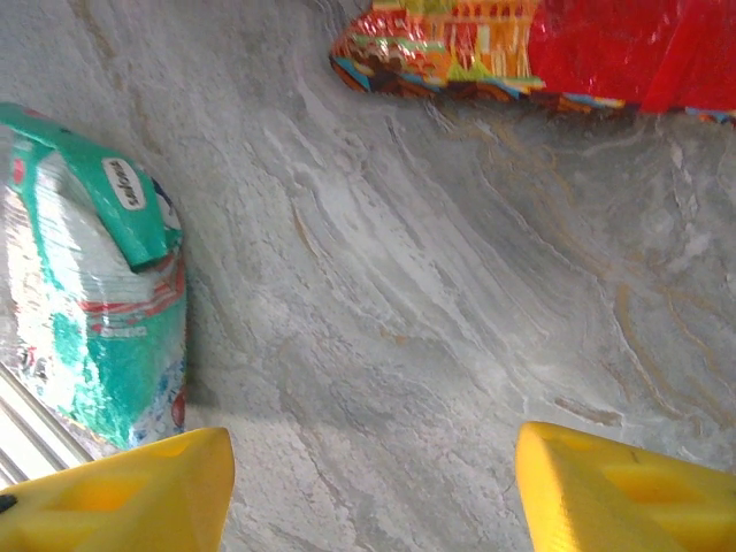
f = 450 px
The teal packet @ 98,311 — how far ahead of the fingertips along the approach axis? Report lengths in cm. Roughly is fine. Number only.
8
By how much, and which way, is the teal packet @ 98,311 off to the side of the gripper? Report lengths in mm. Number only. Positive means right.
-104
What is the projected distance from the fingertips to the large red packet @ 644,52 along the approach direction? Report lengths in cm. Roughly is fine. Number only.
7
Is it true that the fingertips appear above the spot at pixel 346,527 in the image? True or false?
true
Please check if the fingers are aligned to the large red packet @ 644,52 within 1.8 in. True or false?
false
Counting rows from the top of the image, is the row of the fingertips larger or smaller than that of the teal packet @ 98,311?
larger
